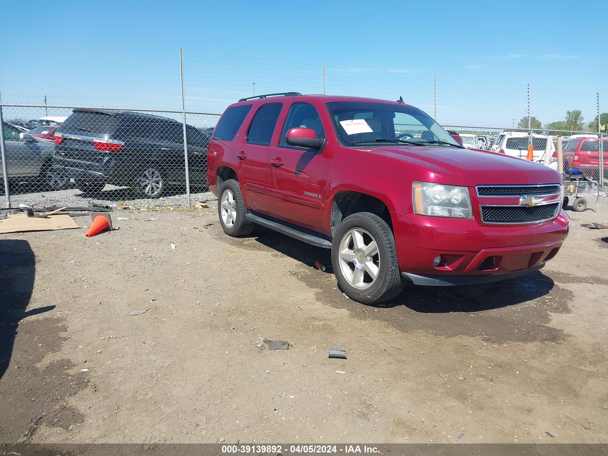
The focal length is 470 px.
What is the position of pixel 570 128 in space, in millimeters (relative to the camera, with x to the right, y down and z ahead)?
(33286, -12492, 58938)

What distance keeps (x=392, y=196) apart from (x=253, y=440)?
2.31m

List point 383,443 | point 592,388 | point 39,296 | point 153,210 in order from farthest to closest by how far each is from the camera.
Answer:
point 153,210, point 39,296, point 592,388, point 383,443

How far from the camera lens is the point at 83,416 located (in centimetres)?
275

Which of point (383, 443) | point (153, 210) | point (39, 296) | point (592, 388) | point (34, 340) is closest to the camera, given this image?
point (383, 443)

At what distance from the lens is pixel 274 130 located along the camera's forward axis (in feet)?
19.3

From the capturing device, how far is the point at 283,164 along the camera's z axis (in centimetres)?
548

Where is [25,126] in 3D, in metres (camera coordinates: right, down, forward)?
(-6.54, -2.39, 11.08)

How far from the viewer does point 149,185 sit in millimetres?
10234

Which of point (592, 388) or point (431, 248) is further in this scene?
point (431, 248)

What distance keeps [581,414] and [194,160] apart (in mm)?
9245

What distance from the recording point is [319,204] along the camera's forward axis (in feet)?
16.2

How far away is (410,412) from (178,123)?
868cm

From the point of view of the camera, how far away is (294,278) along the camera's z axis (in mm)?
5324

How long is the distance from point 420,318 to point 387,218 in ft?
3.22

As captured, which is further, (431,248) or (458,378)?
(431,248)

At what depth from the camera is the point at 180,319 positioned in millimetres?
4141

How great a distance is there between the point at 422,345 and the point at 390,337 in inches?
10.4

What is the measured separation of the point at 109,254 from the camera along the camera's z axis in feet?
20.1

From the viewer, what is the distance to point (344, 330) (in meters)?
3.96

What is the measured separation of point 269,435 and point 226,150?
4.98 meters

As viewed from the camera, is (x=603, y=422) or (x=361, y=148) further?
(x=361, y=148)

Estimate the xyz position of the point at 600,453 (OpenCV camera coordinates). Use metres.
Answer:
(1.55, 1.18, 2.47)
